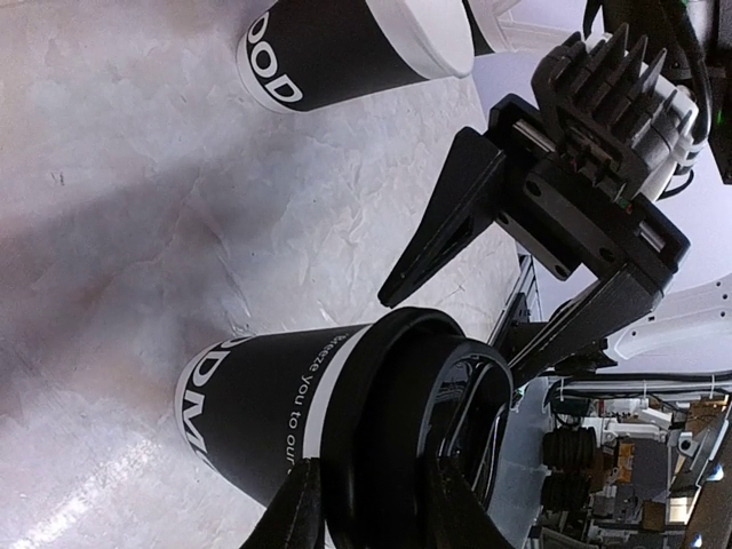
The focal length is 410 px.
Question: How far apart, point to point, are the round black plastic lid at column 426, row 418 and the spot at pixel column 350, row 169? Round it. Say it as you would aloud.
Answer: Twenty-two centimetres.

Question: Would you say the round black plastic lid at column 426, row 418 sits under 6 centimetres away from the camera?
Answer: No.

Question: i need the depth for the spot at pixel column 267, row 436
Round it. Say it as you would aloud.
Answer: Eleven centimetres.

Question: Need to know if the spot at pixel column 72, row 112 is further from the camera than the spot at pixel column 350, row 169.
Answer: No.

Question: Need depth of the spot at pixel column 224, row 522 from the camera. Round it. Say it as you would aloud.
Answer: Seventeen centimetres.

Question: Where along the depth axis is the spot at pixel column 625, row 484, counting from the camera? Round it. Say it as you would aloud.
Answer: Two hundred seventy-eight centimetres.

